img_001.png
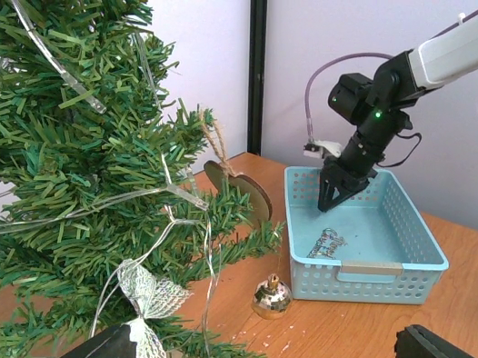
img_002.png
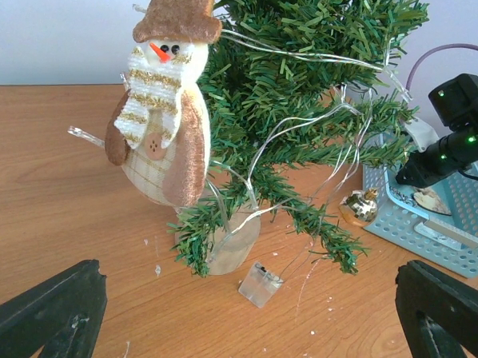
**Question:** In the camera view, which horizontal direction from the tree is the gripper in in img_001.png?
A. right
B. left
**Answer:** A

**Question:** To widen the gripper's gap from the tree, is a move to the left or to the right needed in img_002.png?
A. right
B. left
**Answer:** B

